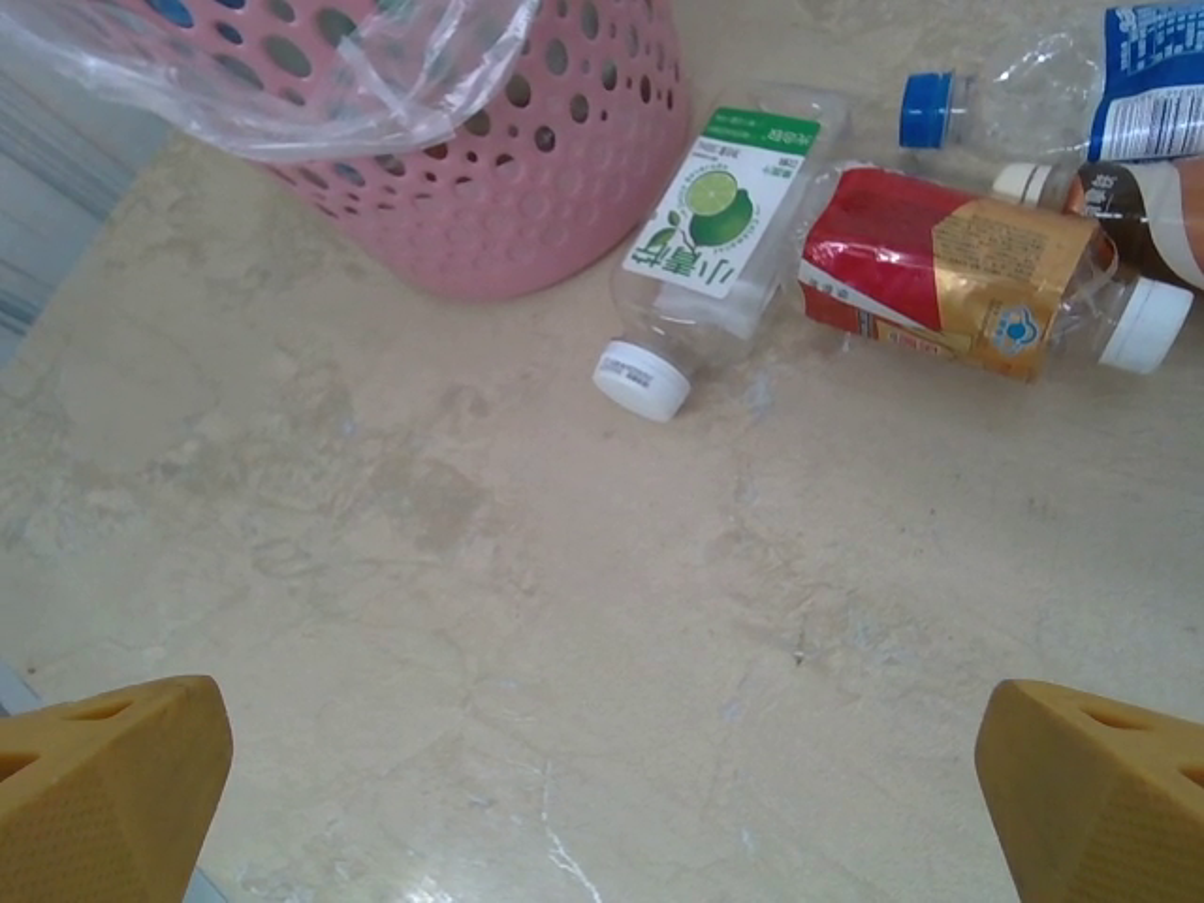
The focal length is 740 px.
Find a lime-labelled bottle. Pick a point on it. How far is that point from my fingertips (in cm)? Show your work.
Where the fingertips would meet: at (603, 714), depth ~ 9.4 cm
Lime-labelled bottle: at (715, 226), depth ~ 31.6 cm
Ahead = object depth - fingertip depth = 31.6 - 9.4 = 22.2 cm
Right of the fingertips ~ 5.0 cm
Down from the fingertips ~ -12.8 cm
Total distance = sqrt(ahead**2 + right**2 + down**2) = sqrt(22.2**2 + 5.0**2 + (-12.8)**2) = 26.1 cm
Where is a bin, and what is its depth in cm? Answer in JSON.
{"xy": [546, 170], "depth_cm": 31.8}
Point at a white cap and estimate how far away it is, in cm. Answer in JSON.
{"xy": [1142, 328], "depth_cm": 24.0}
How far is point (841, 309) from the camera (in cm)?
28.6
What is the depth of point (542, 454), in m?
0.35
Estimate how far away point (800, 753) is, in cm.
26.8
